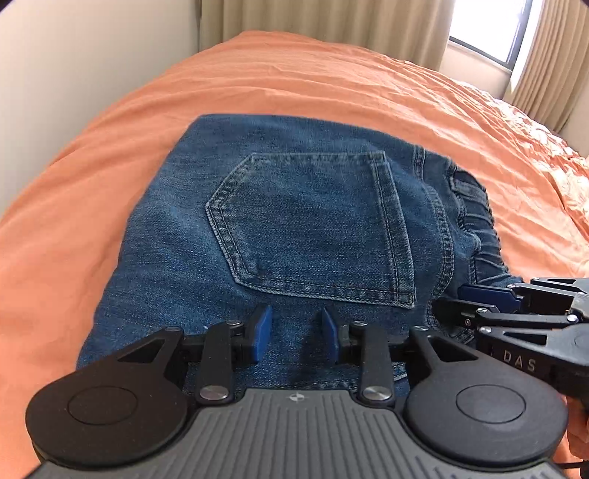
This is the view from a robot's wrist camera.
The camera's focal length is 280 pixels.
Estimate how far from the lens the spot at pixel <61, 287> is. Answer in inches. Number only.

5.0

Estimate the camera's range to the spot at pixel <134, 421>. Answer in inches. Number only.

1.7

Depth estimate for the spot at pixel <521, 241>, please. Answer in inches. Number only.

8.6

